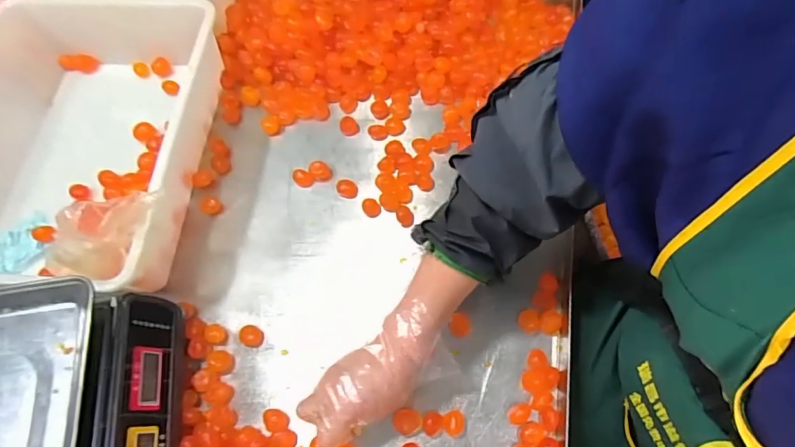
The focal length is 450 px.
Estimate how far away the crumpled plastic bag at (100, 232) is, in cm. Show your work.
Endpoints: (45, 274), (156, 195)
Physical size ≈ 14.2 cm
Size in pixels = √((156 - 45)² + (274 - 195)²) = 136 px
Distance from the camera = focal length × physical size / size in pixels = 450 × 14.2 / 136 = 47.0 cm
